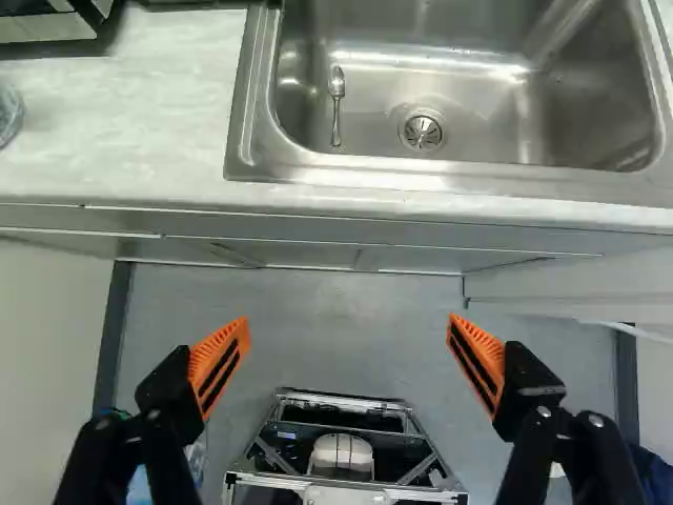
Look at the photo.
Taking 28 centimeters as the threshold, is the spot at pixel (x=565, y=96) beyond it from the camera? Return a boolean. true
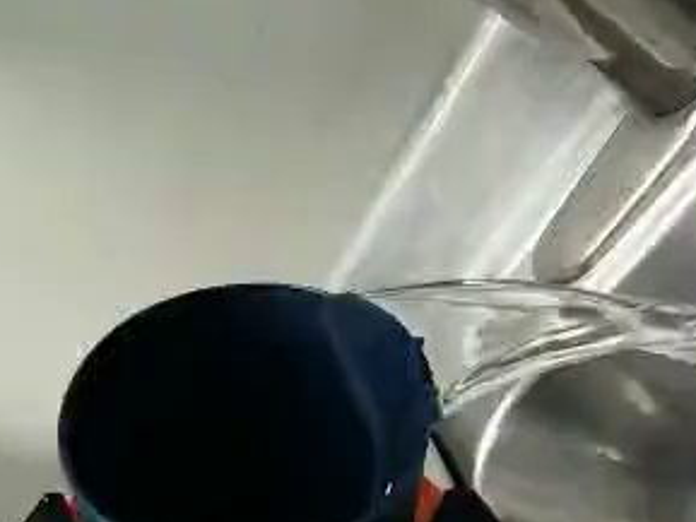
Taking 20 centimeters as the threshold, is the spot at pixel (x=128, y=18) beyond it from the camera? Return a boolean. true
